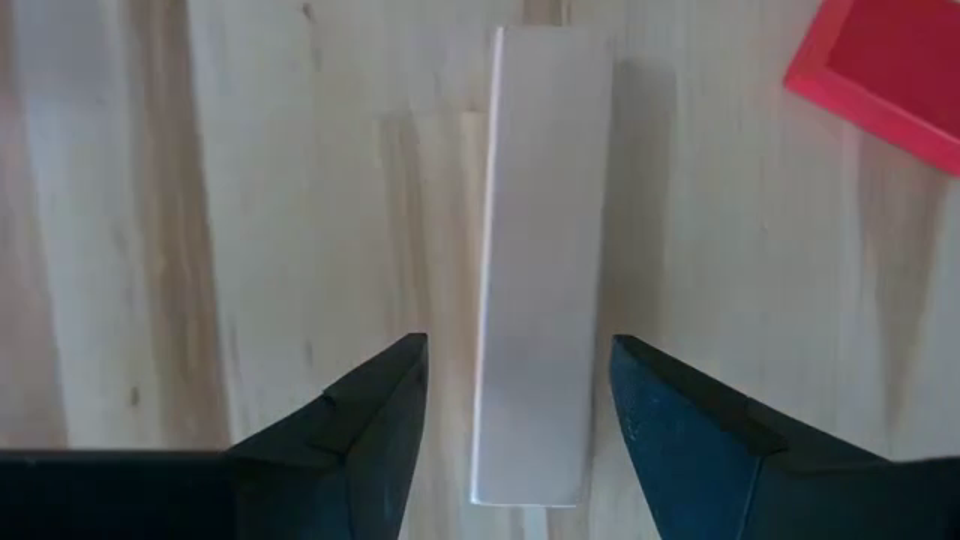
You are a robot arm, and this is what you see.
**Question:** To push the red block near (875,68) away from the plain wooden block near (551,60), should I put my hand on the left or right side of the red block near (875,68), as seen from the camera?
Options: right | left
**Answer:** left

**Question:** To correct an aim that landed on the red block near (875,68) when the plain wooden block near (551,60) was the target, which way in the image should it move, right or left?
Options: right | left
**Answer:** left

